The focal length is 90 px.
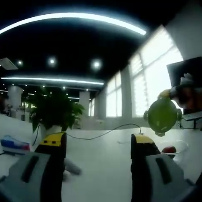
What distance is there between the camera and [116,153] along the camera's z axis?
0.38 metres

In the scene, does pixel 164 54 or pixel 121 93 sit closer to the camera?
pixel 164 54

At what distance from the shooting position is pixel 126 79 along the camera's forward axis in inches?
109.23

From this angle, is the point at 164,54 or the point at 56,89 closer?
the point at 164,54

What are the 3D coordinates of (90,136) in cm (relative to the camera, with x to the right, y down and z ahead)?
(-9.7, 32.8, 78.2)

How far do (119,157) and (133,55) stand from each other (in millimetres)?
2804

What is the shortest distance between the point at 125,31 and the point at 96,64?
1692 mm

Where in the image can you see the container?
[174,148]

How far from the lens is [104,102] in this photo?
4.79 meters

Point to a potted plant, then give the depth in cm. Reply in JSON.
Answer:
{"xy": [55, 113], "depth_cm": 39.4}

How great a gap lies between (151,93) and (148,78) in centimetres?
38.5

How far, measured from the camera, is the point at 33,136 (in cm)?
46.5

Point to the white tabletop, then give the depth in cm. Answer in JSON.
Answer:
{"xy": [101, 156], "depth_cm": 35.5}

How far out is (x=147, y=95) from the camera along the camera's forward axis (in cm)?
186.6

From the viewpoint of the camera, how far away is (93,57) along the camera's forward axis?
2907 mm

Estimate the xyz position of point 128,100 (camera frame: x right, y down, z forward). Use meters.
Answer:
(0.841, -0.015, 2.589)

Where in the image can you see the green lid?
(162, 115)

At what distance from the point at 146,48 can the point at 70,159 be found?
2.55 metres

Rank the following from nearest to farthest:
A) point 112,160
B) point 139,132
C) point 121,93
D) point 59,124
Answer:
point 112,160
point 59,124
point 139,132
point 121,93

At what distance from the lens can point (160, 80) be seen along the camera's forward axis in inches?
58.02

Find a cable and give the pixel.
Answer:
(101, 135)

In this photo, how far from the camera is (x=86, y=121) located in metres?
1.70
